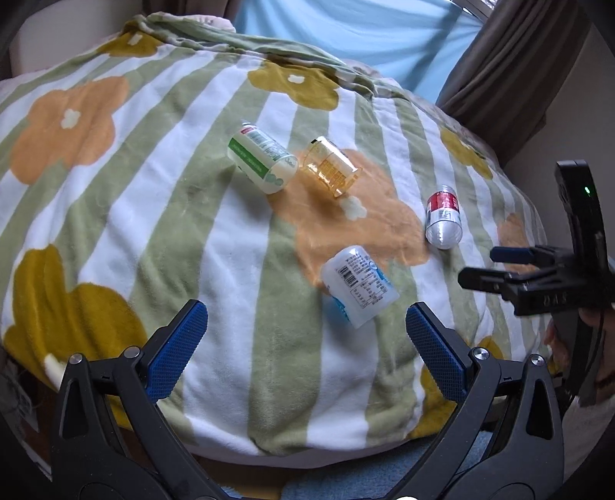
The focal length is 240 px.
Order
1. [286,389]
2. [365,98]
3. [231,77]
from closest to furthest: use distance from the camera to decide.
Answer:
[286,389] < [231,77] < [365,98]

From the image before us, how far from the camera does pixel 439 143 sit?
55.8 centimetres

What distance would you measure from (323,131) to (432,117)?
0.48 m

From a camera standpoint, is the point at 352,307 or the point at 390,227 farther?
the point at 390,227

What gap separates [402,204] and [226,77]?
0.49 meters

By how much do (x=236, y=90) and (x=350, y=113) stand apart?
0.27 metres

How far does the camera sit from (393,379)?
0.24m

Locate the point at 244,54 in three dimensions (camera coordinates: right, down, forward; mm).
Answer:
(-186, -552, 536)

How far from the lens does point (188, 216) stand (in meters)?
0.27

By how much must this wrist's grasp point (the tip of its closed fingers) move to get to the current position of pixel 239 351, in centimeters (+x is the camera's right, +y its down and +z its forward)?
(-6.7, 7.8, 8.2)

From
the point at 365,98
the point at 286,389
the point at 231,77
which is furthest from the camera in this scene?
the point at 365,98

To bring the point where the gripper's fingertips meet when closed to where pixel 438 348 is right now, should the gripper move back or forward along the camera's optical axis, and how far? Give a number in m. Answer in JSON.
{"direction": "back", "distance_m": 0.050}

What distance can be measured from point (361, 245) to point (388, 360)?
162mm

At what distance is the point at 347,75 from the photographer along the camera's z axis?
574 mm

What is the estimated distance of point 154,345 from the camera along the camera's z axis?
72mm

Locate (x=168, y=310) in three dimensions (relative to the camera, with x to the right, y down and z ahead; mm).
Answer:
(-140, 73, 206)

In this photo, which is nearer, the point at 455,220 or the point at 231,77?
the point at 455,220

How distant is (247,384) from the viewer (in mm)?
199

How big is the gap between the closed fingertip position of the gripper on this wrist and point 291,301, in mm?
133

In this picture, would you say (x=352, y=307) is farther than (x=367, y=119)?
No

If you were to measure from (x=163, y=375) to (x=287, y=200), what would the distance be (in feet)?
0.94

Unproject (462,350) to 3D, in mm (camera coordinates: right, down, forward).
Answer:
(61, 44, 71)

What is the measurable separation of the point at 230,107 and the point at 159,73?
22.9 centimetres

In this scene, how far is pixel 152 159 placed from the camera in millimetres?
283

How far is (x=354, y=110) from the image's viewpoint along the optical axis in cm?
52.5

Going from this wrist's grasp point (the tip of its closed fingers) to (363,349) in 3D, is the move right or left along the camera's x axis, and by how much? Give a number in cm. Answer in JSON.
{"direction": "right", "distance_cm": 6.8}

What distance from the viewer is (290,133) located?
0.42 m
